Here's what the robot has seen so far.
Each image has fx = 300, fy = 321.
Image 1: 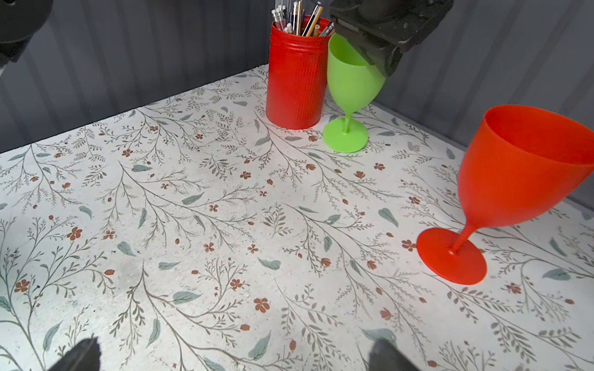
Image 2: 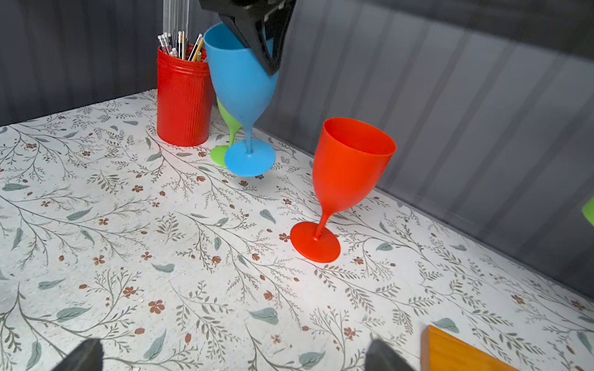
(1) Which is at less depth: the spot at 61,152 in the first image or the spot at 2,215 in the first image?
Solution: spot at 2,215 in the first image
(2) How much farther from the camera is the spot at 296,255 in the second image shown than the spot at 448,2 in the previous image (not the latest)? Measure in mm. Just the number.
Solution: 116
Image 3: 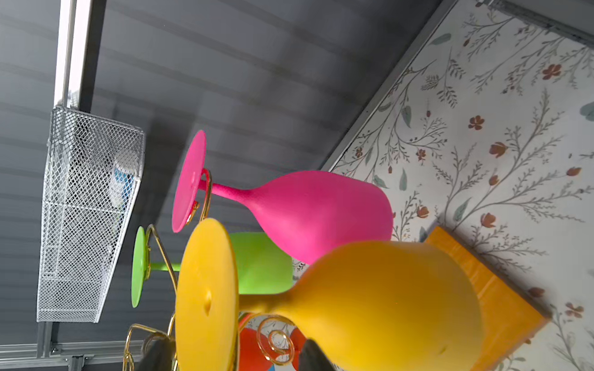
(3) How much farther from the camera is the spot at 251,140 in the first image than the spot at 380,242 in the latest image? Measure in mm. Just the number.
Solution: 333
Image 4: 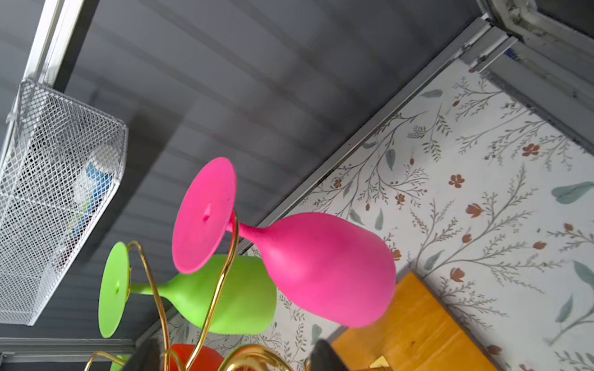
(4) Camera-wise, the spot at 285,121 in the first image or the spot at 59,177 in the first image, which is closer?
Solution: spot at 59,177 in the first image
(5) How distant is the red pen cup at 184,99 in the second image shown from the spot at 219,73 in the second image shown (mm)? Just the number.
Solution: 232
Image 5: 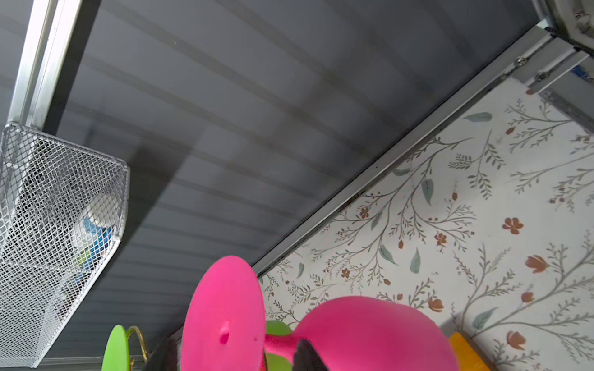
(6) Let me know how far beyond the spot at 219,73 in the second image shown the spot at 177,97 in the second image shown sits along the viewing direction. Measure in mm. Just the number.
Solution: 194
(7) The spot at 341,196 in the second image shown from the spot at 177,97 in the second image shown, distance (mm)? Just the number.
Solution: 328
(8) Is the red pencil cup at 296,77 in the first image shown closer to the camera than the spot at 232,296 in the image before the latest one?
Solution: Nope
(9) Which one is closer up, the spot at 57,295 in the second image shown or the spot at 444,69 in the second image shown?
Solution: spot at 57,295 in the second image shown
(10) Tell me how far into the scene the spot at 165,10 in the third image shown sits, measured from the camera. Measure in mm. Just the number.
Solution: 352
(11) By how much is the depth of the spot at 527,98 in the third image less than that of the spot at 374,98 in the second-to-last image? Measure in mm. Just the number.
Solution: 164
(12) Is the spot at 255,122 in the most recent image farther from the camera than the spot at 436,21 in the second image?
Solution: Nope
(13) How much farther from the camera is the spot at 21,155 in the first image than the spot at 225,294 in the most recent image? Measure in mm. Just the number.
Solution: 266
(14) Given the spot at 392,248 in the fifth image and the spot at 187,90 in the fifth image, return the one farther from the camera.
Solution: spot at 392,248 in the fifth image
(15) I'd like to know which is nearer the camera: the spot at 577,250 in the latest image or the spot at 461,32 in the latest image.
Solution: spot at 577,250 in the latest image
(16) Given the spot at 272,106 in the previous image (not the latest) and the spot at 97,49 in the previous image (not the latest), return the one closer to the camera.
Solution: spot at 97,49 in the previous image (not the latest)
